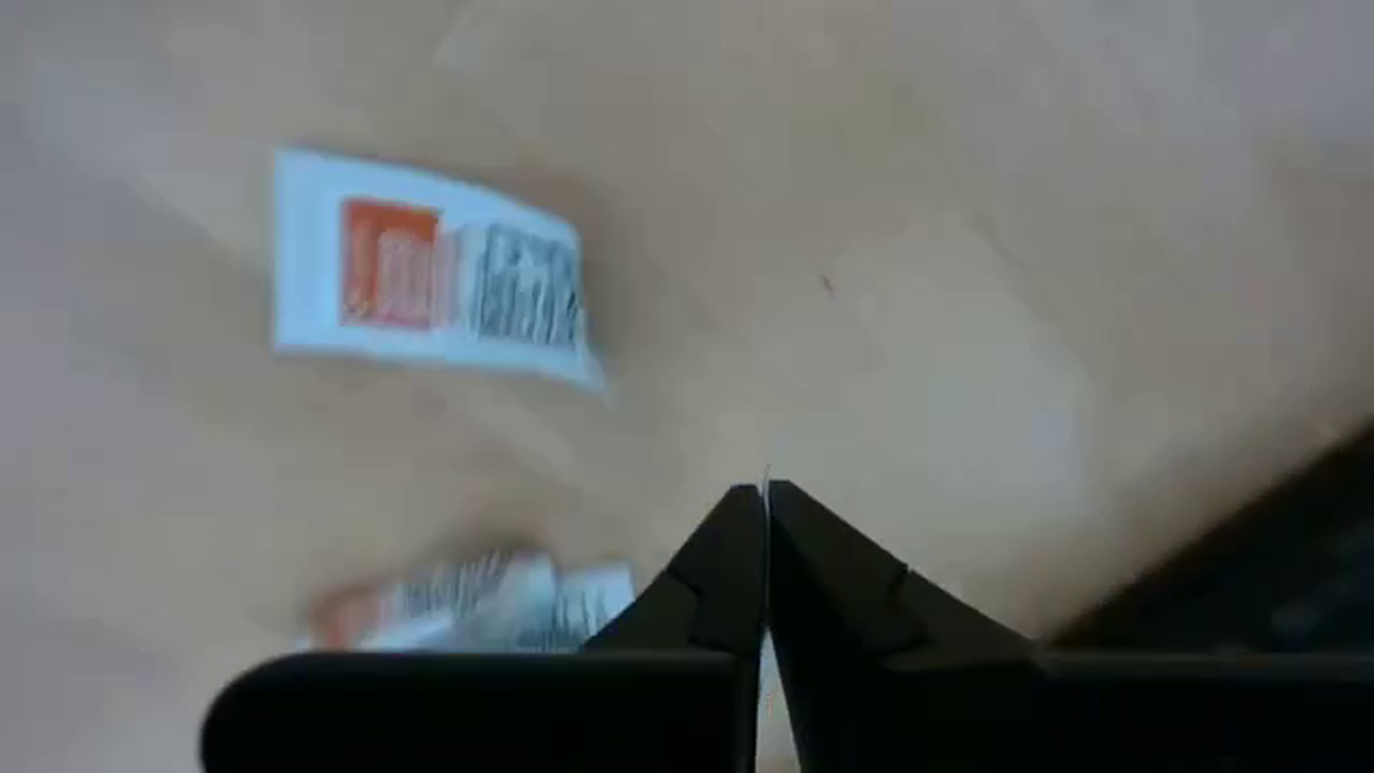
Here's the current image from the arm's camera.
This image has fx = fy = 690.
How long is the small white packet located at x=426, y=267 at its longest point?
a: 9 cm b: 16 cm c: 29 cm d: 5 cm
=> d
Width of the small white packet located at x=426, y=267 please.
a: 3 cm b: 6 cm c: 2 cm
=> a
